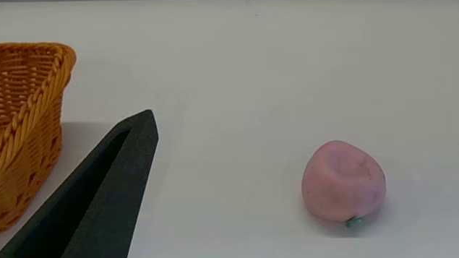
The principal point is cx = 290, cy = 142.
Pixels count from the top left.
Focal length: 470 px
camera frame is x right, y down, z forward. where is the peach, in centimetres?
3.6, 2.2, 31.9

